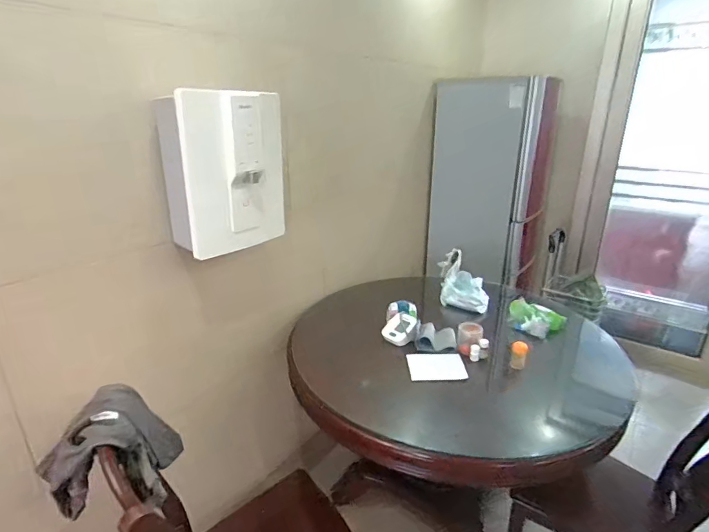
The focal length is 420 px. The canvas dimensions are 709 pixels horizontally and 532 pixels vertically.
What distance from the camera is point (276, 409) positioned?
200.9 cm

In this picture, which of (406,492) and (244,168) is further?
(406,492)

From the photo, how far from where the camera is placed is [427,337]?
1549 millimetres

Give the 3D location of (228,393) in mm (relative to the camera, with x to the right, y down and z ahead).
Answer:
(-583, 588, 1942)

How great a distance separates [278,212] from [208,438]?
45.27 inches

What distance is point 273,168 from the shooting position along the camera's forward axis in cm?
131.1

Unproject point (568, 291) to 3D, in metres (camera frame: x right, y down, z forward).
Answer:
(1.269, 0.151, 2.491)

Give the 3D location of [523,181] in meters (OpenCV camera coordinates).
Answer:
(0.988, -0.492, 2.458)

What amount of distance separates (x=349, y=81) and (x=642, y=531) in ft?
8.144

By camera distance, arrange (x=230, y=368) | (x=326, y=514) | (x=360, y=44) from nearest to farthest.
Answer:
(x=326, y=514) → (x=230, y=368) → (x=360, y=44)

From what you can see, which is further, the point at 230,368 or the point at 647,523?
the point at 230,368

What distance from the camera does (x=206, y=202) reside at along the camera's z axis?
1.195 metres

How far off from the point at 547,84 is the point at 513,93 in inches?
14.40

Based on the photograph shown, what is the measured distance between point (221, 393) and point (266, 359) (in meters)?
0.253

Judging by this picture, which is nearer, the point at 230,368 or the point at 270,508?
the point at 270,508

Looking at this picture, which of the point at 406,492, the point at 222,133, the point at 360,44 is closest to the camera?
the point at 222,133

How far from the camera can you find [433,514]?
64.03 inches

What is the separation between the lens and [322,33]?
2.370 metres

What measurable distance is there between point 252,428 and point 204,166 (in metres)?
1.314

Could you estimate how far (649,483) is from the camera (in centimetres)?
138.3

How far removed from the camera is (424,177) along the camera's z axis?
2658 millimetres

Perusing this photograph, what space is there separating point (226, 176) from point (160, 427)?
2.317 ft

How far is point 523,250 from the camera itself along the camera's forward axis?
2591 mm
